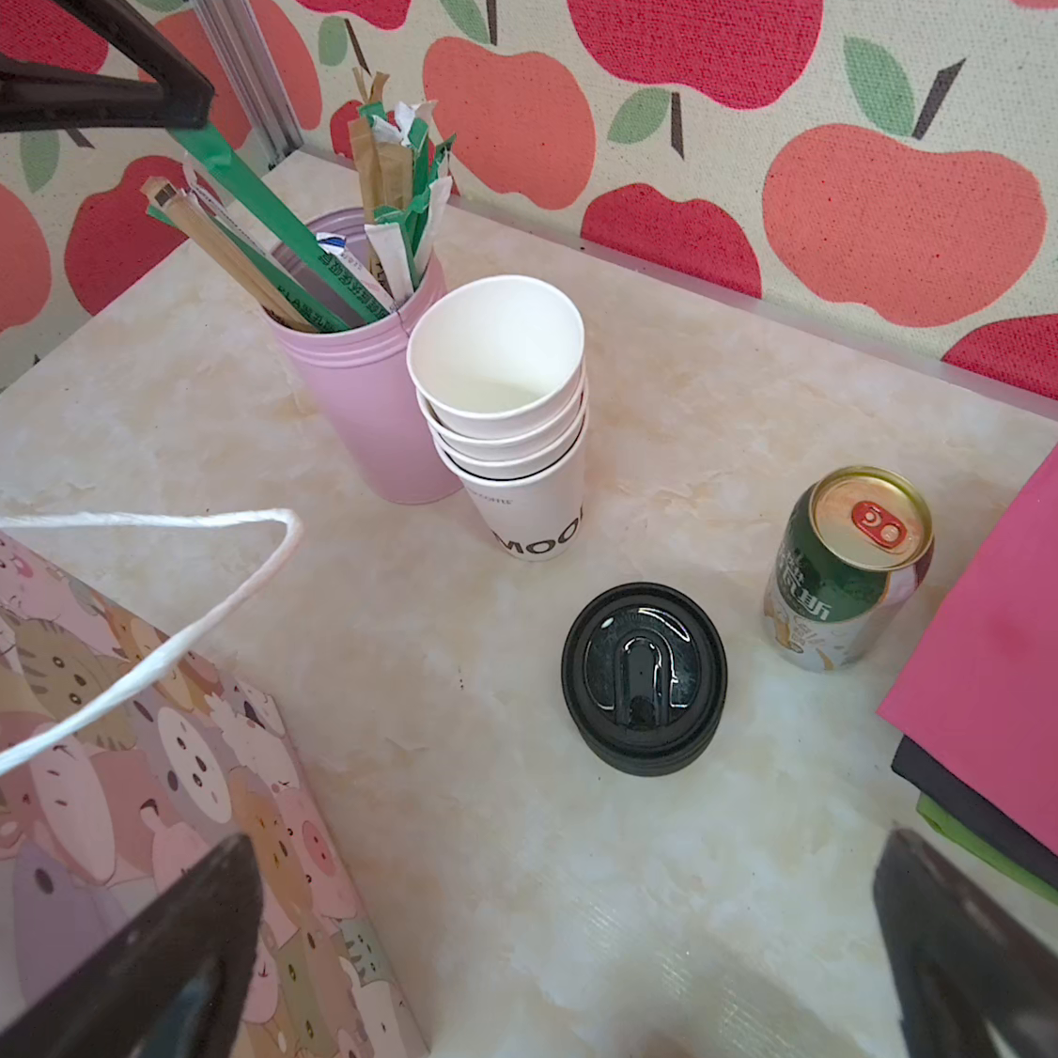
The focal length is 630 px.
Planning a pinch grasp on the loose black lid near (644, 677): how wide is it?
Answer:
87 mm
